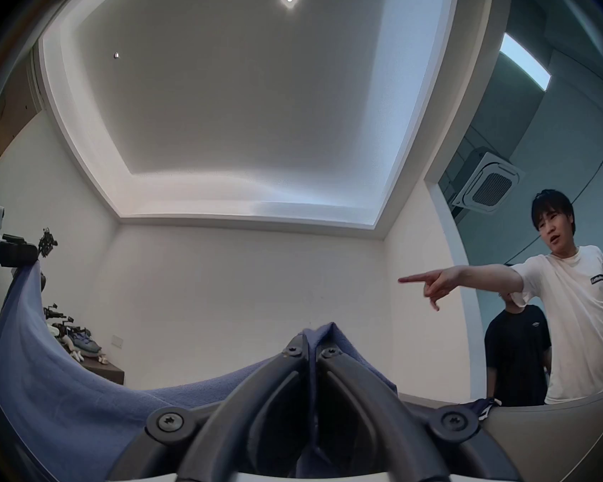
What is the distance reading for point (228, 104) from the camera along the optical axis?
112.9cm

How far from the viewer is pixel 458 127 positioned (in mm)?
766

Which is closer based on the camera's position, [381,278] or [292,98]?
[292,98]

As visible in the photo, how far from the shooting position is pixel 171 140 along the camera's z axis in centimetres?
134.4

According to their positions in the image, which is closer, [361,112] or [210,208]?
[361,112]

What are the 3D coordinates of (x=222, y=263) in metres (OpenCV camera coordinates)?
(-0.715, 0.192, 1.721)

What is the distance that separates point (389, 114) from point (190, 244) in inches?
80.39

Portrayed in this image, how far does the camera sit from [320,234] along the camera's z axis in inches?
73.93

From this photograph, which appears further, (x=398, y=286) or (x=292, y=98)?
(x=398, y=286)

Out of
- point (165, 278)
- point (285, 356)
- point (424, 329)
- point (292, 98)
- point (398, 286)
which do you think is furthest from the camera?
point (165, 278)

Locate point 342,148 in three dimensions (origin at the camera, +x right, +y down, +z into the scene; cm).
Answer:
(29.8, -69.8, 140.9)

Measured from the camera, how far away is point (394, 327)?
1.35m

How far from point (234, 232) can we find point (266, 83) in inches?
52.93

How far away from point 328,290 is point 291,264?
1.290ft

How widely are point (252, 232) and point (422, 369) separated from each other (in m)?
1.76

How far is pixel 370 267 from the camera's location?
1.72 meters

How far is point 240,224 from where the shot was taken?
1.86m

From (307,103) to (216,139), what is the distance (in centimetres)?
74.5

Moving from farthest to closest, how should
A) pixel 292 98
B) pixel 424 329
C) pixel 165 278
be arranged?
1. pixel 165 278
2. pixel 292 98
3. pixel 424 329

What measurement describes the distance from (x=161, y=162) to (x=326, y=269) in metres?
1.84

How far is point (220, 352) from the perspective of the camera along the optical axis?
1287 mm

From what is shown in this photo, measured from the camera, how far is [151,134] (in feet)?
4.13

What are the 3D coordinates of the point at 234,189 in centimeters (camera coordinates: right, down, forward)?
(-64.0, -49.1, 183.5)
